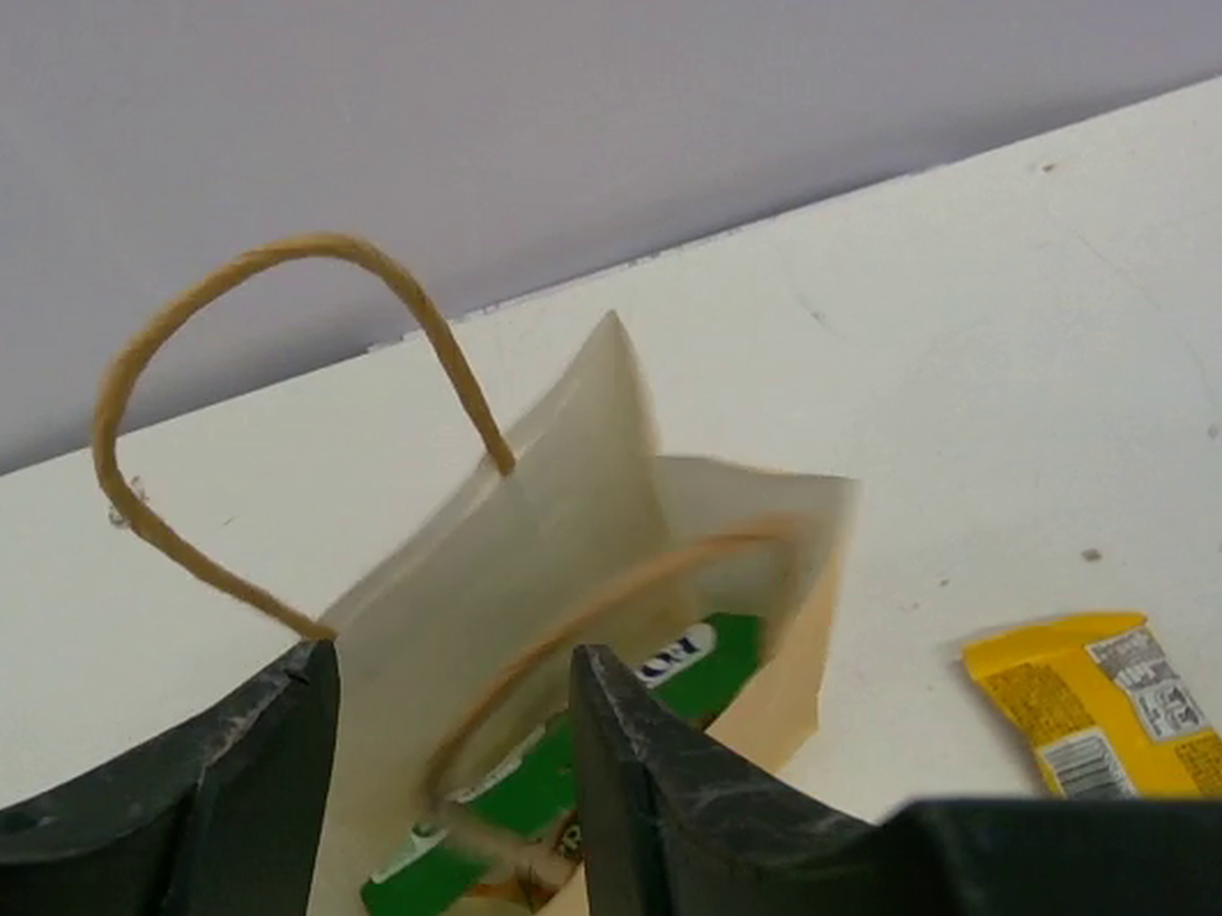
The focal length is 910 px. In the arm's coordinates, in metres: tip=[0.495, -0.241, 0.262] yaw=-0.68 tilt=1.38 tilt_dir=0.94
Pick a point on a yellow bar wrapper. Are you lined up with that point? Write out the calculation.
Yellow bar wrapper: at (1089, 689)
Spot straight below the gripper: (621, 883)
Gap right in the image ≈ 0.173 m
Gap up in the image ≈ 0.055 m
Image right, in the arm's axes = (cos(yaw), sin(yaw)) = (cos(-0.68), sin(-0.68)) = (0.778, -0.629)
Image up, in the arm's axes = (-sin(yaw), cos(yaw)) = (0.629, 0.778)
Move = gap right × image right + gap up × image up = 0.173 × (0.778, -0.629) + 0.055 × (0.629, 0.778) = (0.169, -0.066) m
Target = tip + move = (0.495, -0.241) + (0.169, -0.066) = (0.664, -0.307) m
Length of the move = √(0.169² + (-0.066)²) = 0.181 m
Lined up (within 0.02 m)? 0.181 ≥ 0.02, so no
